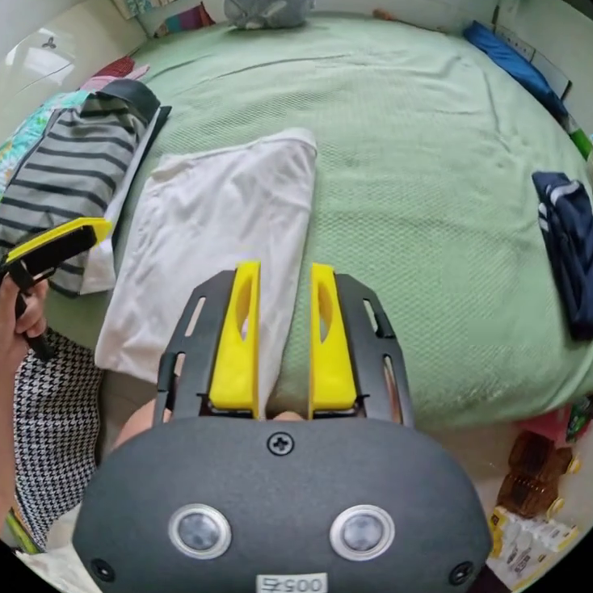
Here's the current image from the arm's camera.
Query: Say the depth of point (435, 364). (in cm) Roughly is fine. Tell me briefly.
Result: Roughly 24cm.
Query: How much greater is the camera distance to point (382, 138) than to point (413, 360)? (in cm) Roughly is fine. Answer in a sentence.
Result: I'd say 7cm.
Query: How much deeper does point (384, 90) sit in the image than point (213, 251)? (in cm) Roughly is fine. Answer in a sentence.
Result: Point (384, 90) is 5cm farther back.
Query: At what distance from the camera does point (331, 237) appear? (in cm) Roughly is fine. Tell me briefly.
Result: About 29cm from the camera.
Query: Can you tell how far point (354, 262) is from the camera? (in cm) Roughly is fine. Answer in a sentence.
Result: That's 28cm.
Query: Please give distance of point (435, 364) from point (382, 138). (in cm) Roughly is fine. Answer in a sentence.
Result: I'd say 36cm.
